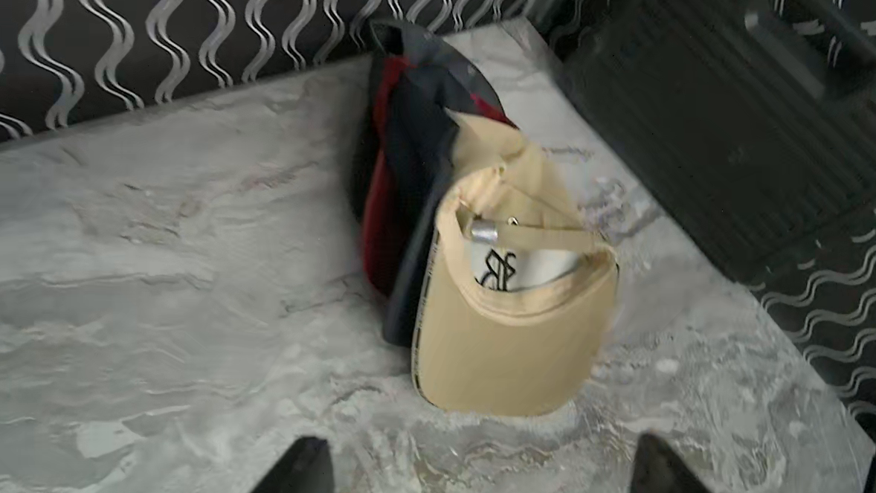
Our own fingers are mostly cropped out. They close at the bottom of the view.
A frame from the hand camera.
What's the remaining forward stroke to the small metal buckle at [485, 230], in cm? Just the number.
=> 29.5
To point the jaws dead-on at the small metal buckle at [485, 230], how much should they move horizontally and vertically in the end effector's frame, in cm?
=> right 0.2 / down 13.4
